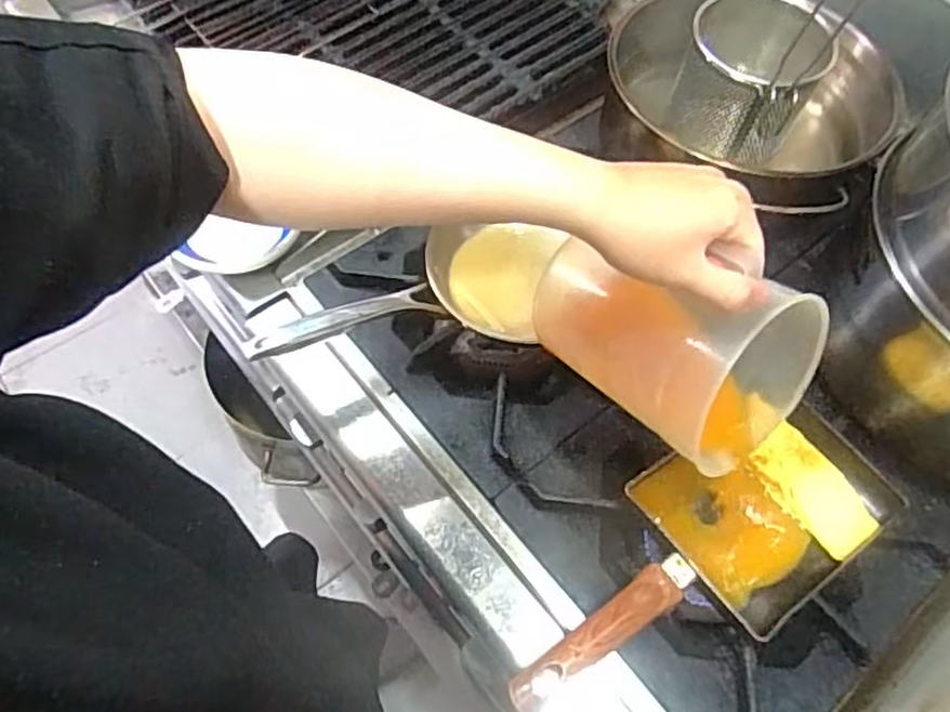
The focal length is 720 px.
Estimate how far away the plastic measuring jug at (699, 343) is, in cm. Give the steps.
Edges: (534, 299), (811, 383)
Actual size ~ 22.4 cm
Size in the image = sqrt((811 - 534)**2 + (383 - 299)**2) = 289 px
Distance = focal length * actual size / size in the image = 720 * 22.4 / 289 = 55.8 cm
